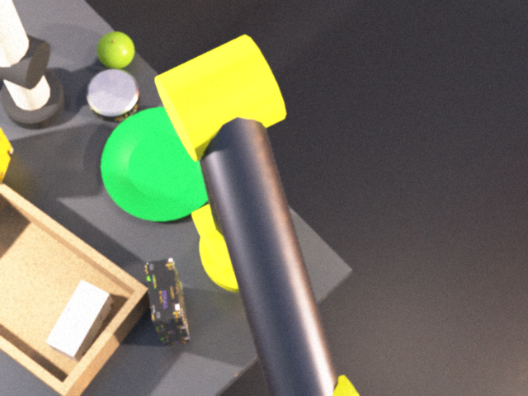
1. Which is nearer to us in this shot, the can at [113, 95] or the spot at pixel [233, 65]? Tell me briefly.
the spot at pixel [233, 65]
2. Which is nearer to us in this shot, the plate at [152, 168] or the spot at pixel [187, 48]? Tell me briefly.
the plate at [152, 168]
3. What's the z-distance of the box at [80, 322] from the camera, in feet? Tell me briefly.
6.1 feet.
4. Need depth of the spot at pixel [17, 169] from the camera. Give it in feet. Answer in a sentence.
Its depth is about 6.5 feet.
